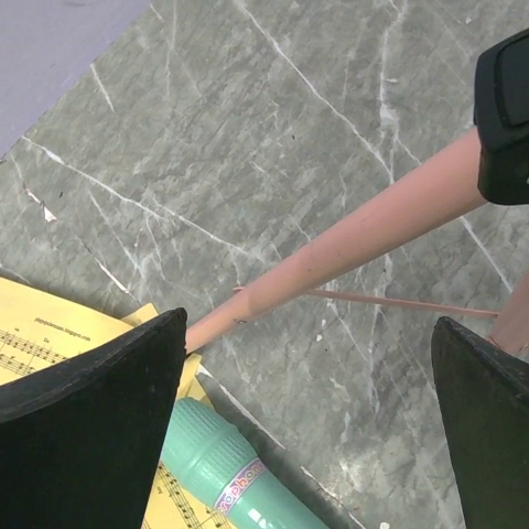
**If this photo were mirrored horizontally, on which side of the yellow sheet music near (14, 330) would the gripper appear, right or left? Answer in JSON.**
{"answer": "left"}

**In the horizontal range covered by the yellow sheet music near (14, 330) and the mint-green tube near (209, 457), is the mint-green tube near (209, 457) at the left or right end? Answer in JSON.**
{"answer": "right"}

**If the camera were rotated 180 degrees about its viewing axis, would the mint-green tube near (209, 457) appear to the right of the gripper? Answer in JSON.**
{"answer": "yes"}

